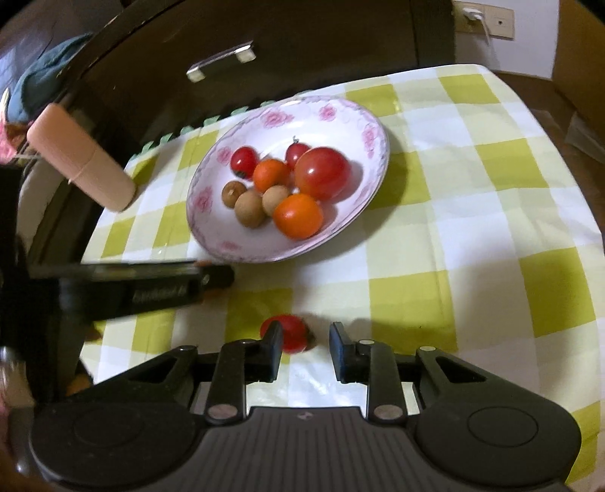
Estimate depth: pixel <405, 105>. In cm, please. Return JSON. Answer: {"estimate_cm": 24.4}
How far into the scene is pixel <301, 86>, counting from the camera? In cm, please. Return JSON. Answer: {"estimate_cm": 30.4}
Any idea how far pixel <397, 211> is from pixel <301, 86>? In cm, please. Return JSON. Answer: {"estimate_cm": 22.0}
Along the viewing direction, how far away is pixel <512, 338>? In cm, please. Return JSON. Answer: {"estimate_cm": 14.0}
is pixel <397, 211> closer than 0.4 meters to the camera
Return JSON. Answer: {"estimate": true}
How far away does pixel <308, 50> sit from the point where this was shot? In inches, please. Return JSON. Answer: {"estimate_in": 10.1}
